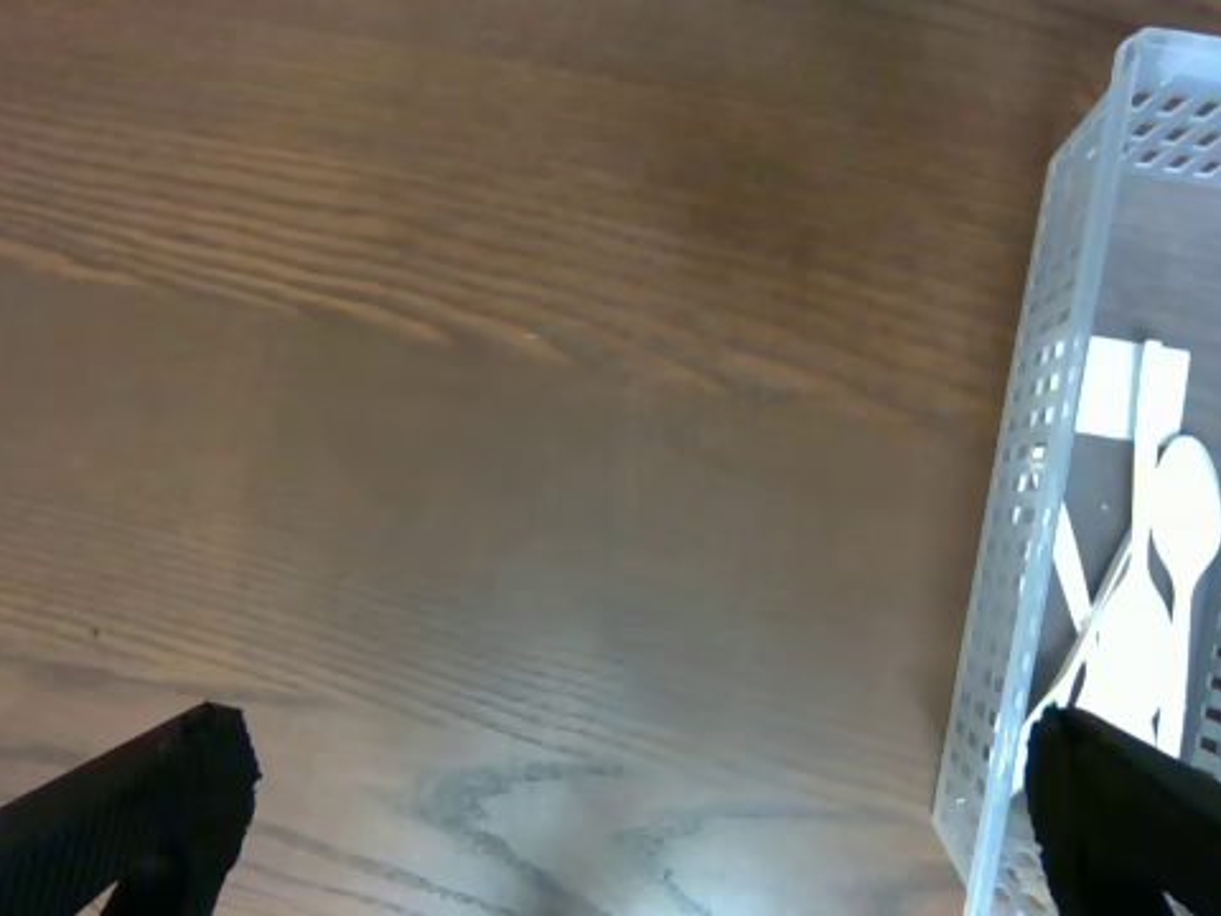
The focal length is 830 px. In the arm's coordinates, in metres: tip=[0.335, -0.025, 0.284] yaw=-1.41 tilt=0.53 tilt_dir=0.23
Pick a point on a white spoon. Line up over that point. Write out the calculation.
White spoon: pixel (1186, 474)
Spot straight below the gripper: (648, 574)
Error right in the picture ≈ 0.243 m
Error up in the picture ≈ 0.048 m
Picture right, in the arm's axes = (cos(yaw), sin(yaw)) = (cos(-1.41), sin(-1.41)) = (0.160, -0.987)
Picture up, in the arm's axes = (-sin(yaw), cos(yaw)) = (0.987, 0.160)
Move = error right × picture right + error up × picture up = 0.243 × (0.160, -0.987) + 0.048 × (0.987, 0.160) = (0.086, -0.232) m
Goal = tip + move = (0.335, -0.025) + (0.086, -0.232) = (0.421, -0.257) m
Length of the move = √(0.086² + (-0.232)²) = 0.247 m
Lined up before moving (within 0.02 m)? 0.247 ≥ 0.02, so no
